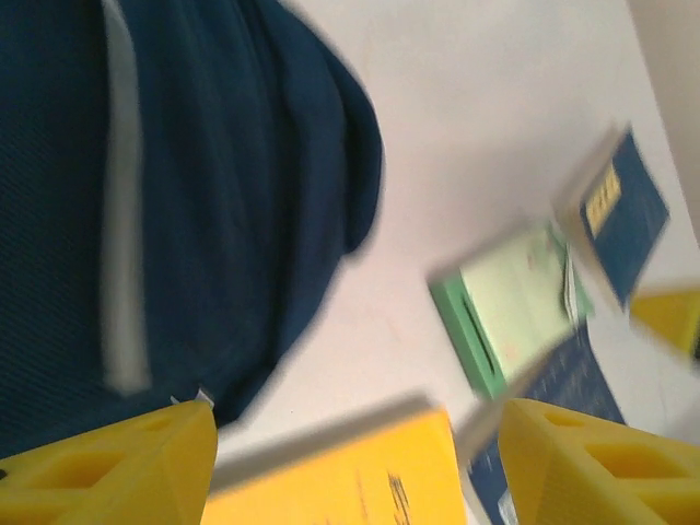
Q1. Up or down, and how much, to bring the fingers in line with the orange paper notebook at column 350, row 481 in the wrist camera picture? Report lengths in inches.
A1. 5.7 inches down.

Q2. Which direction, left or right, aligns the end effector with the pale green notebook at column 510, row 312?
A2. Going by the photo, right.

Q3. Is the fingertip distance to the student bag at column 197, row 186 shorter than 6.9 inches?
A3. yes

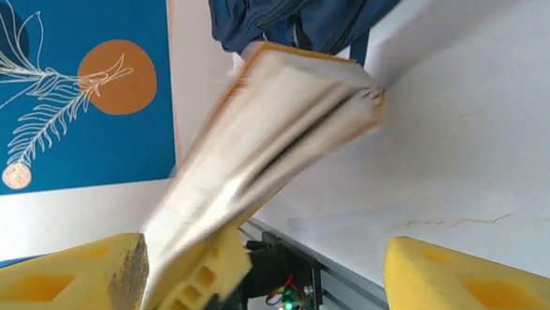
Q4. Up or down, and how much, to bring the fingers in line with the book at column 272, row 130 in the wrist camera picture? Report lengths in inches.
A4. 0.5 inches up.

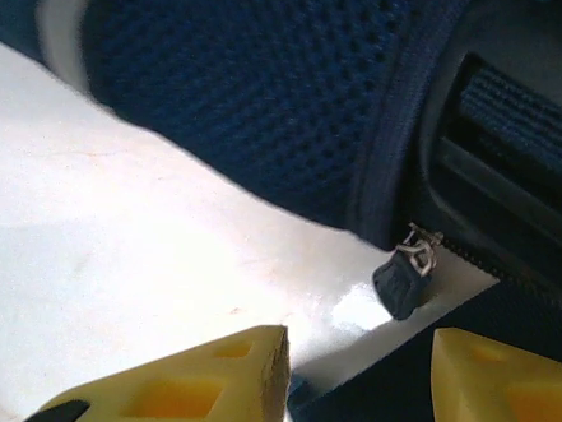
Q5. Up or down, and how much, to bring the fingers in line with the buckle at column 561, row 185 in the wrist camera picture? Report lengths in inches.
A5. 1.7 inches up.

